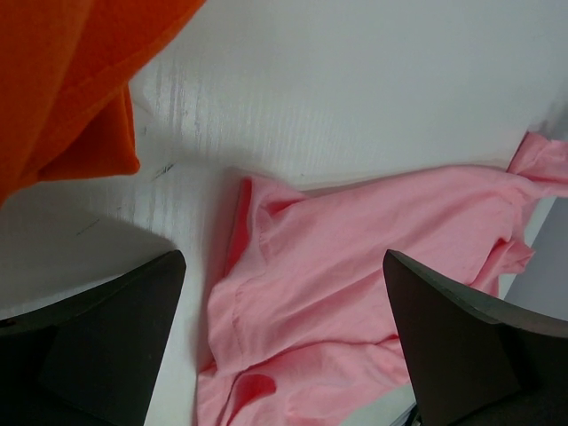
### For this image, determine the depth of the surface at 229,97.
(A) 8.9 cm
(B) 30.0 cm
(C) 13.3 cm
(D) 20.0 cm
C

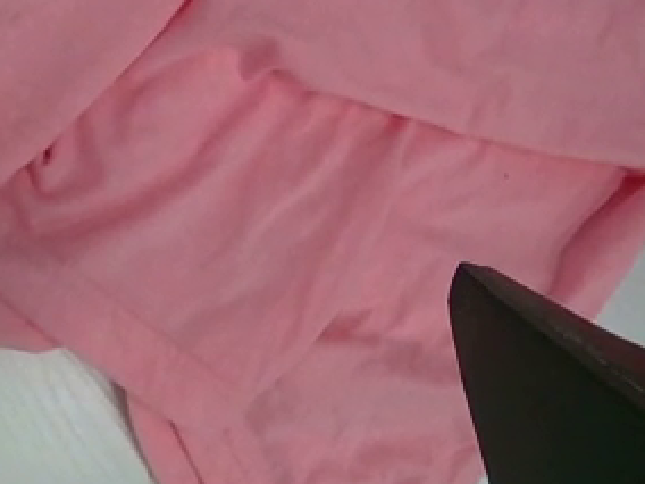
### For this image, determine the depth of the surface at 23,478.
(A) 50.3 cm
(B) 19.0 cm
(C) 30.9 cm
C

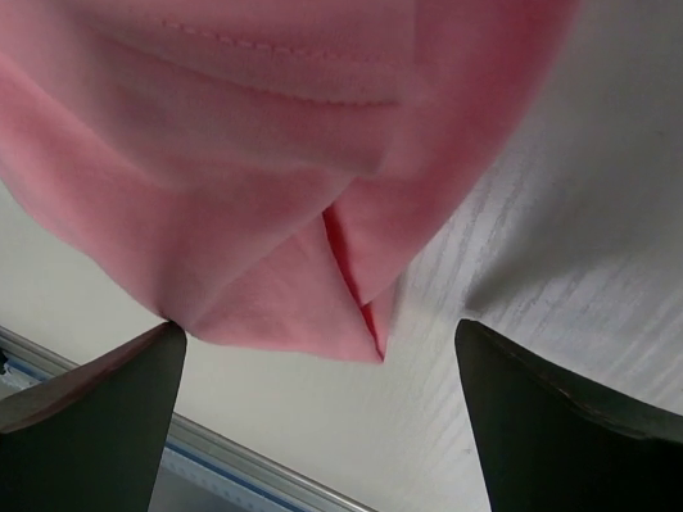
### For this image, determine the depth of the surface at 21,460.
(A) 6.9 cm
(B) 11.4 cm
A

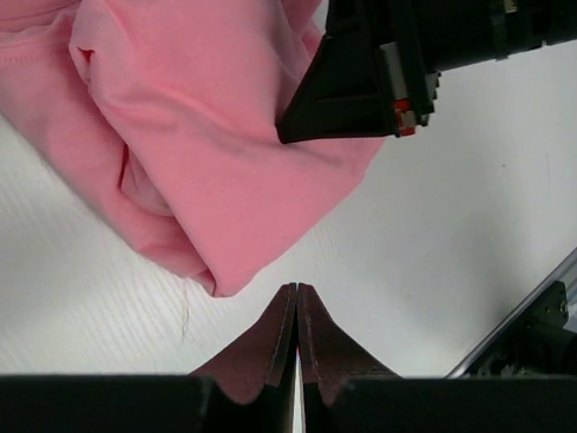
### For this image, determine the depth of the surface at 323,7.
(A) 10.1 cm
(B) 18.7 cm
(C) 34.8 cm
C

